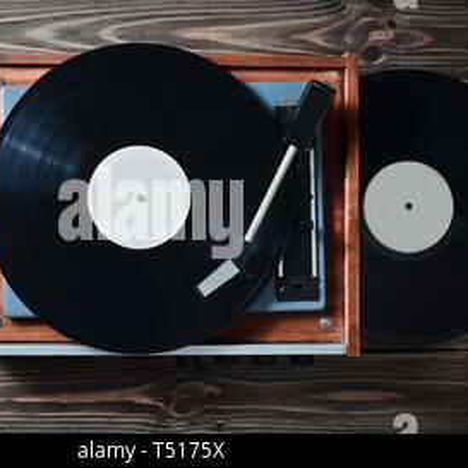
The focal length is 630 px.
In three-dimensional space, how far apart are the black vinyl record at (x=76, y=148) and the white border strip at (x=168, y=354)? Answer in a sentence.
As the crow flies, the black vinyl record at (x=76, y=148) to the white border strip at (x=168, y=354) is 8.8 in.
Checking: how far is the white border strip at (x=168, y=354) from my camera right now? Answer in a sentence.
The white border strip at (x=168, y=354) lies at roughly 24.9 in from the camera.
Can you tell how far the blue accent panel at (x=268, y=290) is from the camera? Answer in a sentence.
The blue accent panel at (x=268, y=290) lies at roughly 24.8 in from the camera.
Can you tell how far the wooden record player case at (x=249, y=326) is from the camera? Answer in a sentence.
In this image, the depth of the wooden record player case at (x=249, y=326) is roughly 25.3 in.
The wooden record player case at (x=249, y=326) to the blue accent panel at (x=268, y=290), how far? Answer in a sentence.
The blue accent panel at (x=268, y=290) lies at a distance from the wooden record player case at (x=249, y=326) of about 1.7 in.
